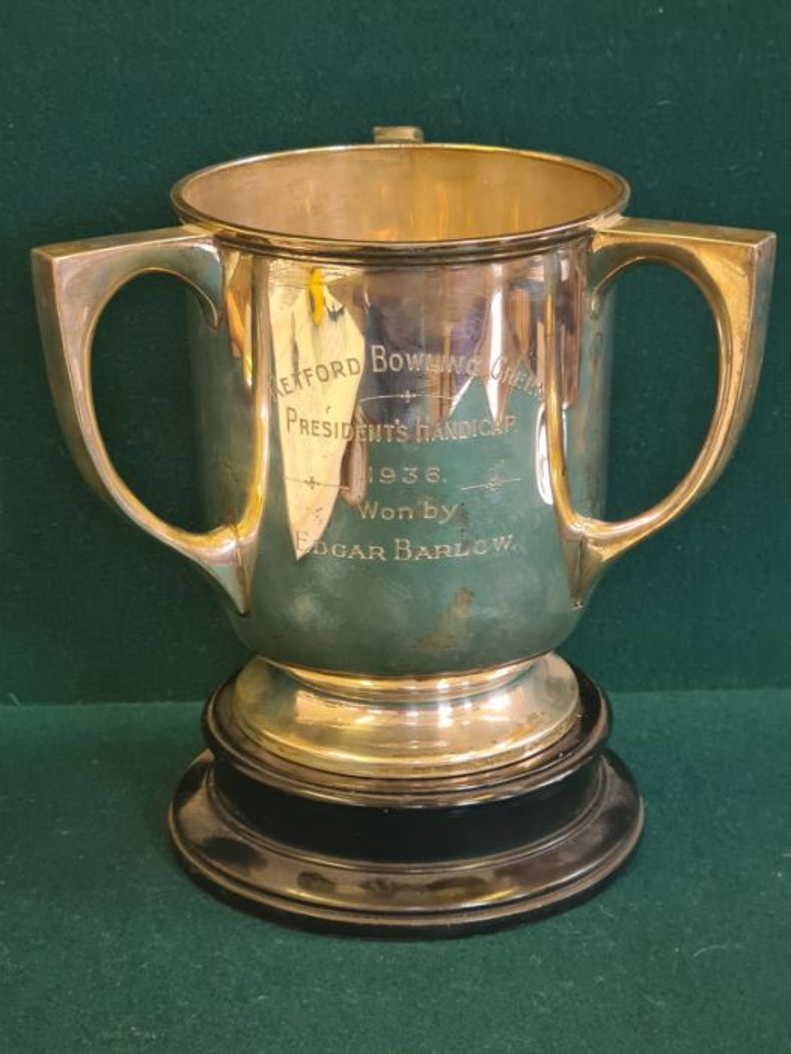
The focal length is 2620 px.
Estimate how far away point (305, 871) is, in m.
0.702
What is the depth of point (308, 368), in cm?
66.1
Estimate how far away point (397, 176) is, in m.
0.743
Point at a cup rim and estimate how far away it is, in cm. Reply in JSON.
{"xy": [397, 250], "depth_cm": 63.9}
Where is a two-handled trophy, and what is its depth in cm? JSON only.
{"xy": [401, 514], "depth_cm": 66.8}
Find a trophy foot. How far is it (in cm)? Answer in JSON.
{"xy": [406, 834], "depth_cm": 69.2}
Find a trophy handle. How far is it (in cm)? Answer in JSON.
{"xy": [71, 350], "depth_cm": 65.9}
